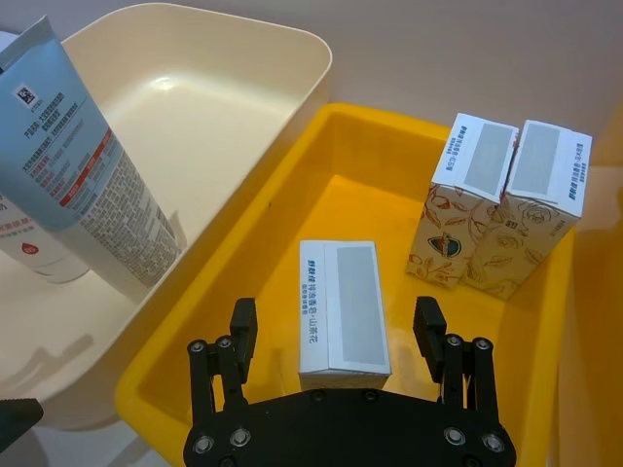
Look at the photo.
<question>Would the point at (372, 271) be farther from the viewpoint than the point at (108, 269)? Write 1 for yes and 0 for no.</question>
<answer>0</answer>
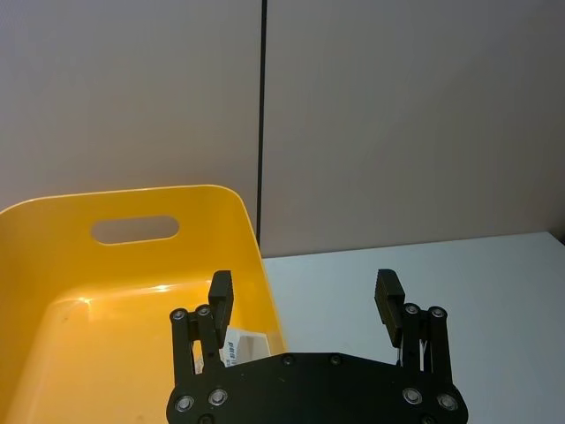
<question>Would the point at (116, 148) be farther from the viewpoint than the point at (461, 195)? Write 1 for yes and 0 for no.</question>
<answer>0</answer>
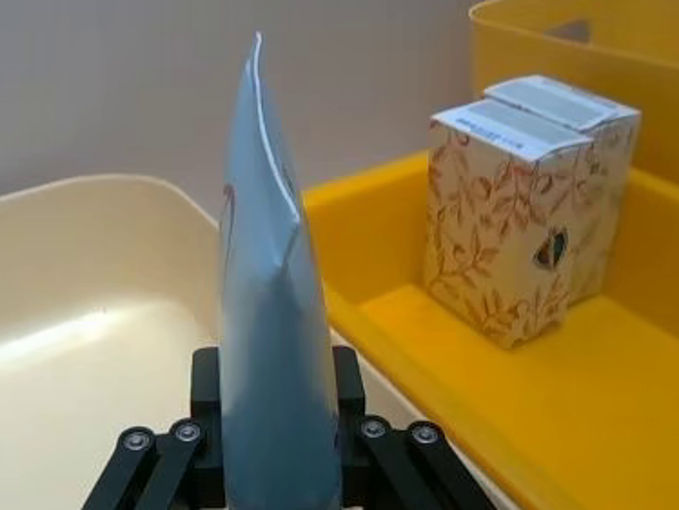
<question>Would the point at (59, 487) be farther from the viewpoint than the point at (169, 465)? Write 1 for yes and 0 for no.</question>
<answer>1</answer>
